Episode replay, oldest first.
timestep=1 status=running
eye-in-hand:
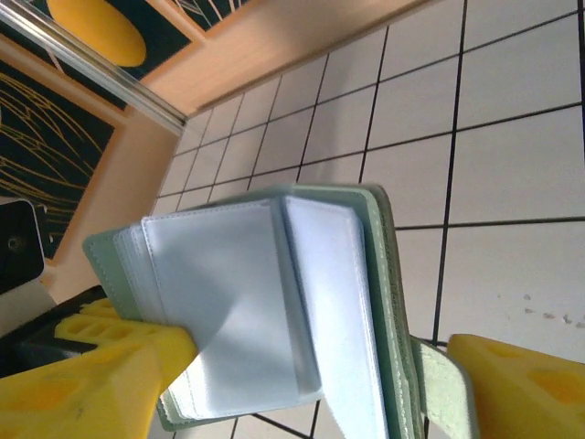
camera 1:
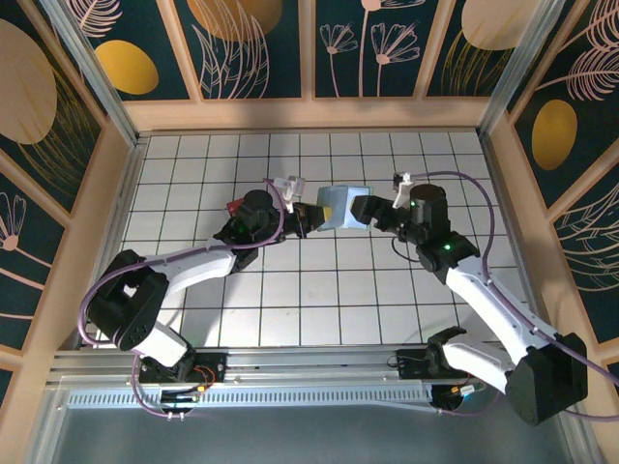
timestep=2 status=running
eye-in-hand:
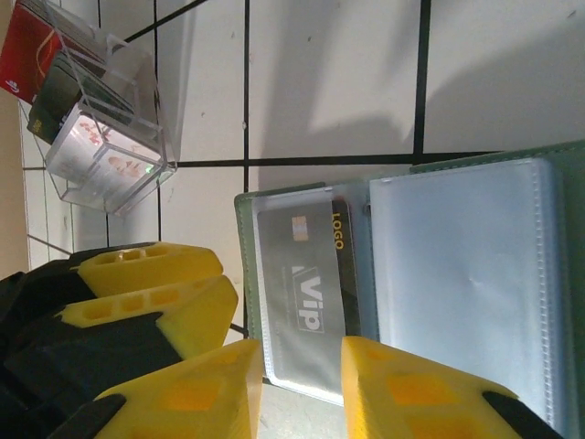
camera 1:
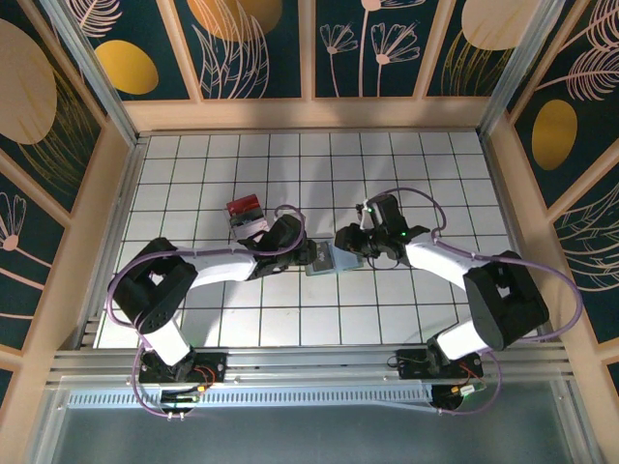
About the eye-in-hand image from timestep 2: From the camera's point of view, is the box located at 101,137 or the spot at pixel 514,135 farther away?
The box located at 101,137

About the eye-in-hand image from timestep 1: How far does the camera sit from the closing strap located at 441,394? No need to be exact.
Around 9 centimeters

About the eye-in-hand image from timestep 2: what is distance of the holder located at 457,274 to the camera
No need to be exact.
Around 13 centimeters

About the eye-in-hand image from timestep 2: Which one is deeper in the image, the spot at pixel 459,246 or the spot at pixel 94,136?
The spot at pixel 94,136

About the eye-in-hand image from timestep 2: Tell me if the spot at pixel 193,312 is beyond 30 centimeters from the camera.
No

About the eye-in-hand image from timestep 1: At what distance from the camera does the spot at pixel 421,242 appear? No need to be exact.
Around 32 centimeters

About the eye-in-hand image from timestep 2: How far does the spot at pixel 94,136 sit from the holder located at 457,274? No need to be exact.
Around 23 centimeters

